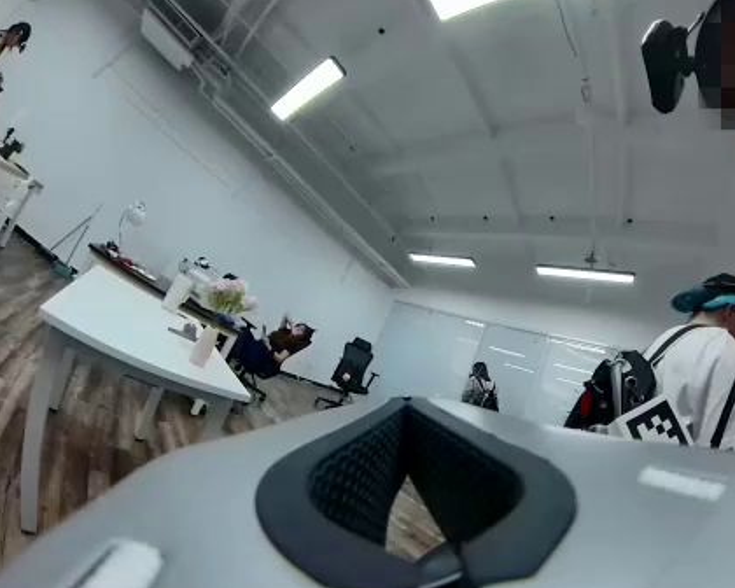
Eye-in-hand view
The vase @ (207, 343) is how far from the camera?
0.80 metres

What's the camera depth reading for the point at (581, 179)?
2.41 metres

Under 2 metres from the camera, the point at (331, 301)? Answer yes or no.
no

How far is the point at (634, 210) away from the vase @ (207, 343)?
4.33 metres

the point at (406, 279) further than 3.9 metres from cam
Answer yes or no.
yes

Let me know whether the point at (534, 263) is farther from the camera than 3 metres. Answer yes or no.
yes

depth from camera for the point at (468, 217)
4.27 metres

